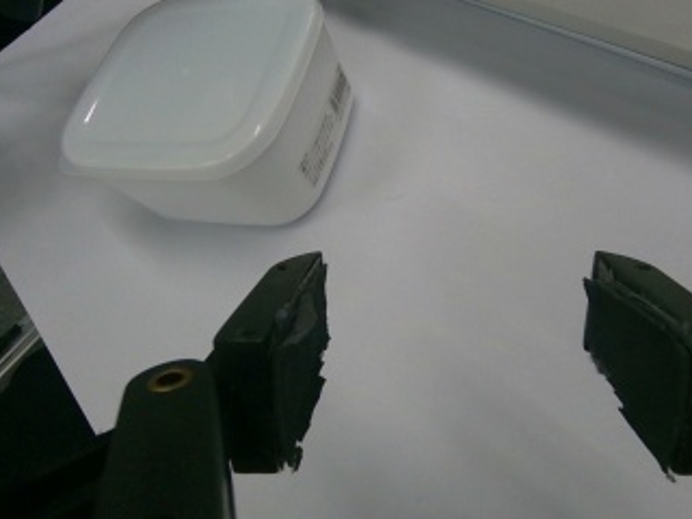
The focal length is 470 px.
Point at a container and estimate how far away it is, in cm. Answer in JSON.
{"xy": [208, 98], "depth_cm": 21.0}
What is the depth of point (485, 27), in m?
0.272
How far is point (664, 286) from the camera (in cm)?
8.2
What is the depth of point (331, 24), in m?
0.313
